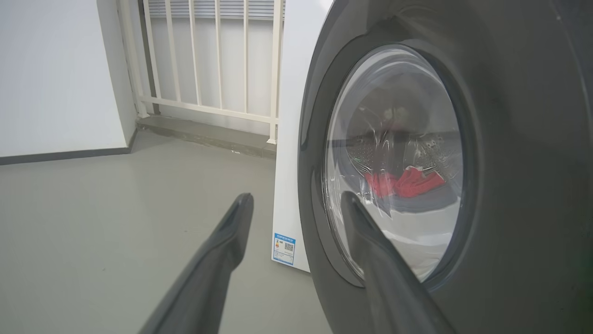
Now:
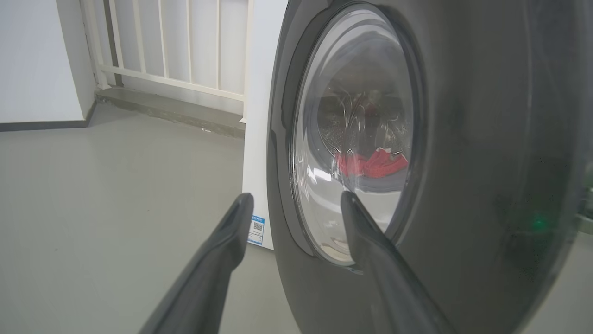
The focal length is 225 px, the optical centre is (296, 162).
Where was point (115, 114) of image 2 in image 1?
[153, 140]
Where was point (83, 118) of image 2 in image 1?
[126, 145]
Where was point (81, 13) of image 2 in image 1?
[124, 52]
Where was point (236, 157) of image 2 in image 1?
[264, 176]
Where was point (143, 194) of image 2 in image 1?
[180, 215]
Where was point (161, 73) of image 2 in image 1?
[194, 101]
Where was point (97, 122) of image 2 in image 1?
[138, 148]
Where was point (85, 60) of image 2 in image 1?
[128, 93]
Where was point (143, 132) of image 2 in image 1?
[178, 156]
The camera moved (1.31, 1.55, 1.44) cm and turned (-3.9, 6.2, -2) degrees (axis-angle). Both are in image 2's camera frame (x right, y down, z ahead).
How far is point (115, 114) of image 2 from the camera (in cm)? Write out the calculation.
Same point in image 1: (153, 140)
Lens distortion: too large to triangulate
Estimated depth: about 140.2 cm
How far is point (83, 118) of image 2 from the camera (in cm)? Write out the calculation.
Same point in image 1: (126, 145)
Lens distortion: too large to triangulate
Estimated depth: about 119.6 cm
